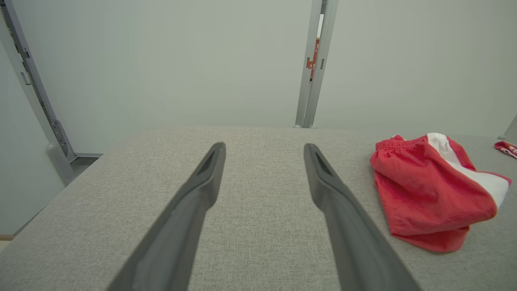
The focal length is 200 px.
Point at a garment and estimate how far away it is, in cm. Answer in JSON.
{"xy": [440, 196], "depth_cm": 20.0}
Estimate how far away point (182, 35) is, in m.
0.650
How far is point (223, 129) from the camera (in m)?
0.460
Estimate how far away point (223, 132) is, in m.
0.449
